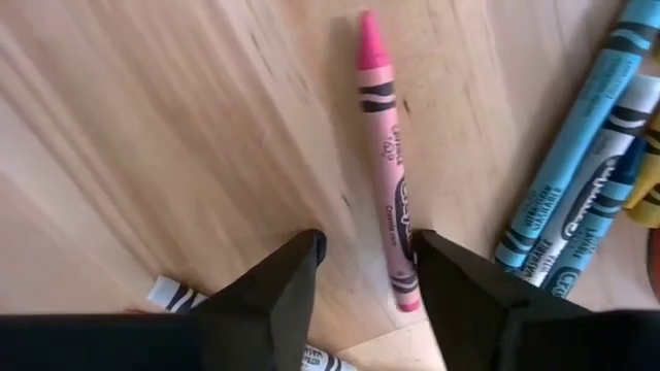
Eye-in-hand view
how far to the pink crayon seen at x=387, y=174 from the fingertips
2.7 centimetres from the fingertips.

